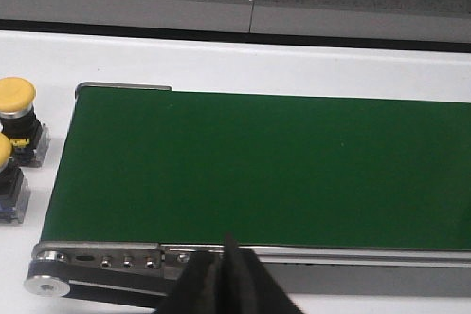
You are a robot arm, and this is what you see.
> I need the distance between the fingertips and the green conveyor belt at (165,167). Answer in a sentence.
The green conveyor belt lies roughly 238 mm from the fingertips.
> Side offset from my fingertips to the yellow button at (9,94)? Answer in a sentence.
Measured sideways from the fingers, the position of the yellow button at (9,94) is 164 mm to the left.
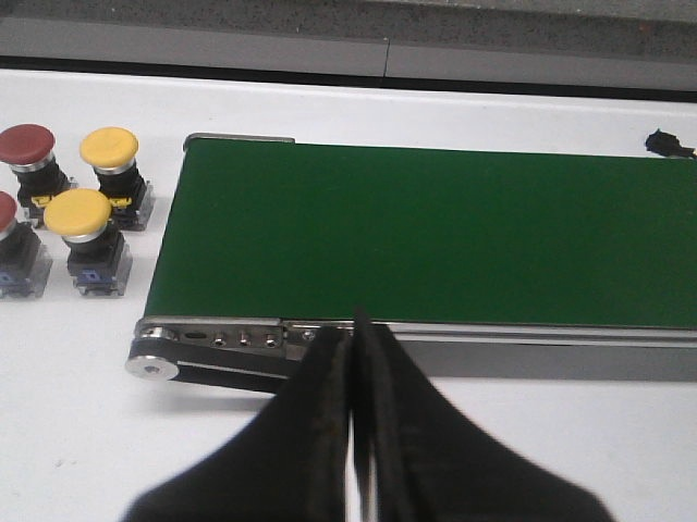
> I need the distance between the fingertips and the red button at (25,144). Answer in a sentence.
The red button at (25,144) lies roughly 351 mm from the fingertips.
> Side offset from my fingertips to the yellow button at (110,147)? Answer in a sentence.
Measured sideways from the fingers, the position of the yellow button at (110,147) is 162 mm to the left.
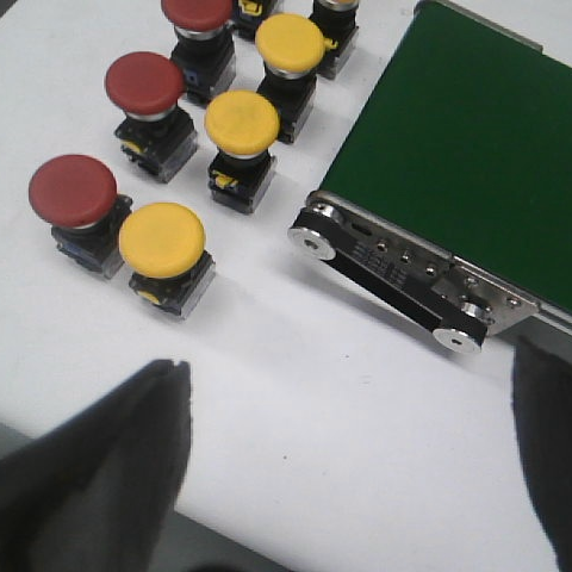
> I need the distance between the fingertips and the red button at (72,190). Answer in a sentence.
The red button at (72,190) lies roughly 220 mm from the fingertips.
> Side offset from my fingertips to the yellow button at (162,238)? Answer in a sentence.
Measured sideways from the fingers, the position of the yellow button at (162,238) is 85 mm to the left.
